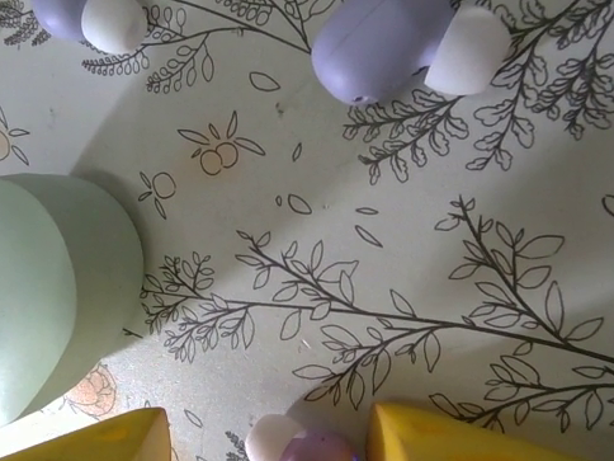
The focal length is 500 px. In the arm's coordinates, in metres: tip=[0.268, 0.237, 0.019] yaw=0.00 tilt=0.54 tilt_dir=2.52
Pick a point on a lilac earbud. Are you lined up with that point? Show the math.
Lilac earbud: at (397, 26)
Going straight down, the gripper lands at: (285, 413)
Offset right in the image: about 0.023 m
Offset up in the image: about 0.067 m
Image right, in the arm's axes = (cos(yaw), sin(yaw)) = (cos(0.00), sin(0.00)) = (1.000, 0.000)
Image up, in the arm's axes = (-sin(yaw), cos(yaw)) = (0.000, 1.000)
Move = offset right * image right + offset up * image up = 0.023 * (1.000, 0.000) + 0.067 * (0.000, 1.000) = (0.023, 0.067) m
New position = tip + move = (0.268, 0.237) + (0.023, 0.067) = (0.291, 0.304) m
Distance to move = sqrt(0.023^2 + 0.067^2) = 0.071 m
Lined up (within 0.02 m)? 0.071 >= 0.02, so no
